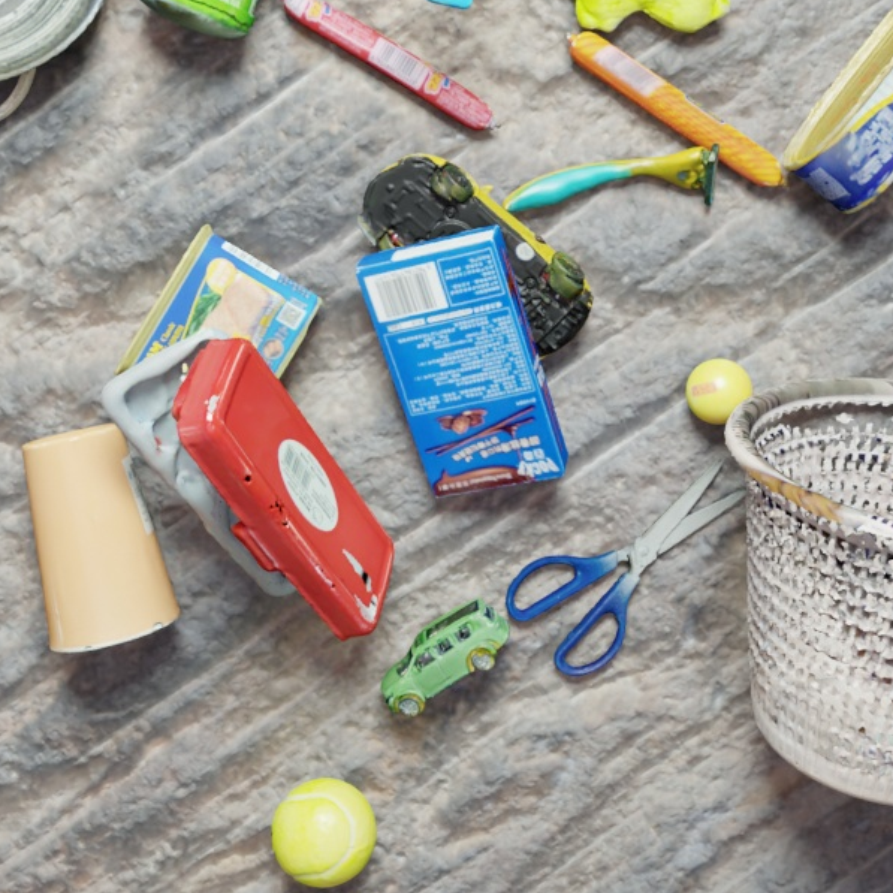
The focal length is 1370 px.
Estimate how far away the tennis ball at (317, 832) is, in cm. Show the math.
Edges: (325, 777), (324, 888)
Real size ≈ 6.9 cm
Apparent size = √((325 − 324)² + (888 − 777)²) = 111 px
Distance = focal length × real size ÷ apparent size = 1370 × 6.9 ÷ 111 = 85.2 cm
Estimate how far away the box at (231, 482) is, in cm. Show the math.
Edges: (160, 350), (373, 631)
Real size ≈ 20.2 cm
Apparent size = √((373 − 160)² + (631 − 350)²) = 353 px
Distance = focal length × real size ÷ apparent size = 1370 × 20.2 ÷ 353 = 78.4 cm
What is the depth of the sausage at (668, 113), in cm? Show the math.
Edges: (570, 38), (785, 183)
Real size ≈ 15.6 cm
Apparent size = √((785 − 570)² + (183 − 38)²) = 259 px
Distance = focal length × real size ÷ apparent size = 1370 × 15.6 ÷ 259 = 82.5 cm
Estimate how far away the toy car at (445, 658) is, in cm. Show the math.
Edges: (382, 695), (504, 618)
Real size ≈ 9.1 cm
Apparent size = √((504 − 382)² + (695 − 618)²) = 144 px
Distance = focal length × real size ÷ apparent size = 1370 × 9.1 ÷ 144 = 86.6 cm
